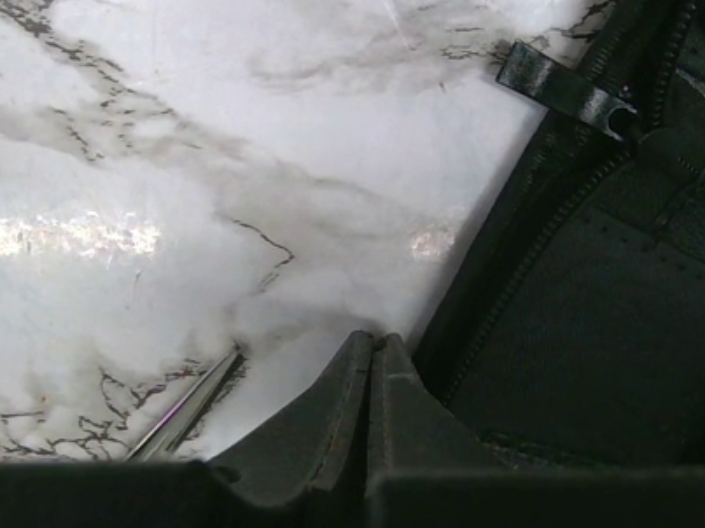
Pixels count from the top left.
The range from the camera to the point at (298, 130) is 5.3in.
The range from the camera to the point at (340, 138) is 5.3in.
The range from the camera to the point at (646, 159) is 5.4in.
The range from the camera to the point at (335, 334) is 6.0in.
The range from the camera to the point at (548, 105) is 5.3in.
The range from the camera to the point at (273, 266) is 5.7in.
